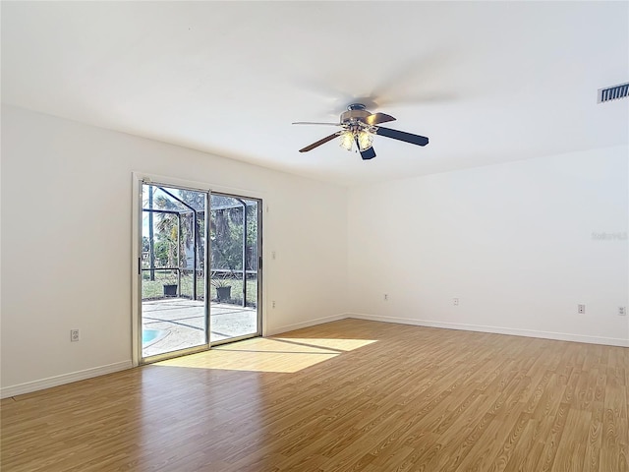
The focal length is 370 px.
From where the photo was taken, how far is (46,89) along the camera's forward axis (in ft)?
9.82

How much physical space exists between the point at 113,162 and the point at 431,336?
471 centimetres

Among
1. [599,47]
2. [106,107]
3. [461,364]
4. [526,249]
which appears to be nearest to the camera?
[599,47]

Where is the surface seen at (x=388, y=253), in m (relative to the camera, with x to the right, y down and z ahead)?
(1.35, 0.31, 6.77)

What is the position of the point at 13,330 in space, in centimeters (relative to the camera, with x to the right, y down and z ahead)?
(-263, 83, 326)

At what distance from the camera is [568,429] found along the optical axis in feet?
8.37

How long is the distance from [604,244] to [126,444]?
5.71 metres

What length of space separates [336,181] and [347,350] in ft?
10.5

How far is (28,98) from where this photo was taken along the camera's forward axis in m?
3.17

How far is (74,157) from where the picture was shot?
3.70 meters

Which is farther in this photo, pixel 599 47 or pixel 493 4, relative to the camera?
pixel 599 47

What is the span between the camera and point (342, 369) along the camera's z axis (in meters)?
3.94

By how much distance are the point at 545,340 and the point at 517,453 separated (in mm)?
3425

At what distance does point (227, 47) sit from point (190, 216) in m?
2.73

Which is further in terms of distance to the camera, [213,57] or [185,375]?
[185,375]

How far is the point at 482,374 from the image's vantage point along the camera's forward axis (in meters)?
3.75

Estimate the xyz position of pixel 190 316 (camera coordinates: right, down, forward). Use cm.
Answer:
(-158, 102, 474)

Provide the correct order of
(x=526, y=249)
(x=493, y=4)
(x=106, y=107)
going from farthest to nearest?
(x=526, y=249) > (x=106, y=107) > (x=493, y=4)

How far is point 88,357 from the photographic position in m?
3.72

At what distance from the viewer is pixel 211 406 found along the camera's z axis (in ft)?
9.79

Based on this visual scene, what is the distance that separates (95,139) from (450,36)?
347 cm

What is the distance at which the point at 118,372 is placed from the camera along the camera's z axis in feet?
12.8

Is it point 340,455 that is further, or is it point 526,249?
point 526,249
